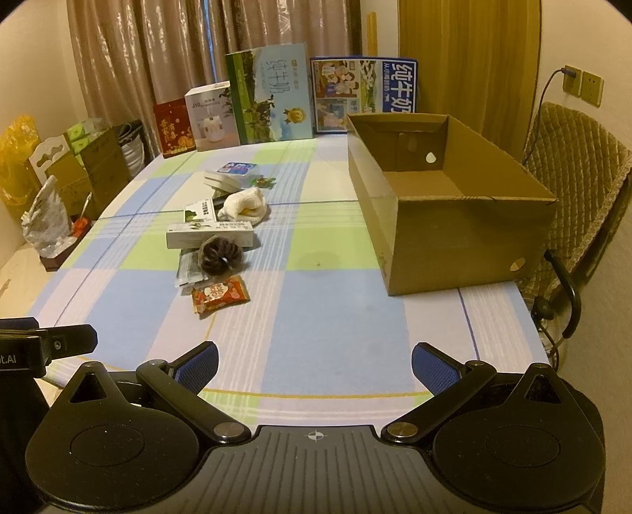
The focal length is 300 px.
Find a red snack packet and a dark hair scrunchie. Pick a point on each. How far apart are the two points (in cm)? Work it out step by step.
Red snack packet: at (219, 293), depth ≈ 34.1 cm
Dark hair scrunchie: at (219, 254), depth ≈ 36.3 cm
Gap across the image ≈ 4.9 cm
Depth gap = 36.3 − 34.1 = 2.2 cm
Straight-line distance = √(gap across the image² + depth gap²) = √(4.9² + 2.2²) = 5.4 cm
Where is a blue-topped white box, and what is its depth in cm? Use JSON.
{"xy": [231, 174], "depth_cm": 55.2}
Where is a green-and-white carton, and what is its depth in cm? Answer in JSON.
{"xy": [209, 233], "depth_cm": 38.6}
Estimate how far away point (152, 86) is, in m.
1.296
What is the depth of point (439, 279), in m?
0.325
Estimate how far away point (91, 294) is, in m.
0.374
